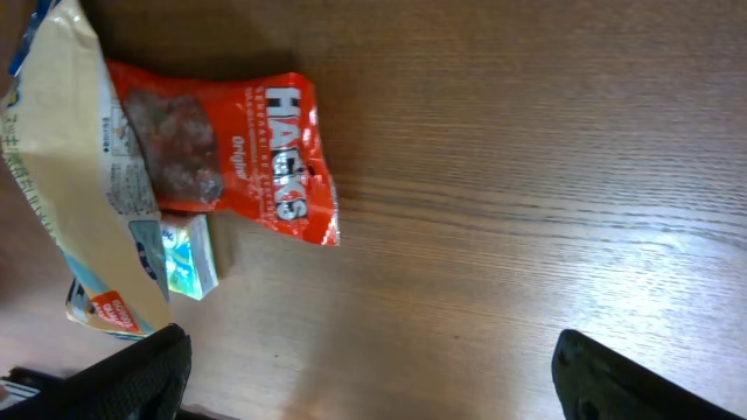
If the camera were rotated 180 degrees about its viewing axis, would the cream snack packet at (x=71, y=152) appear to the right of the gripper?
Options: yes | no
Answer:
yes
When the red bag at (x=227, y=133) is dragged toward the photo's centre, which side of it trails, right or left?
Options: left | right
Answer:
left
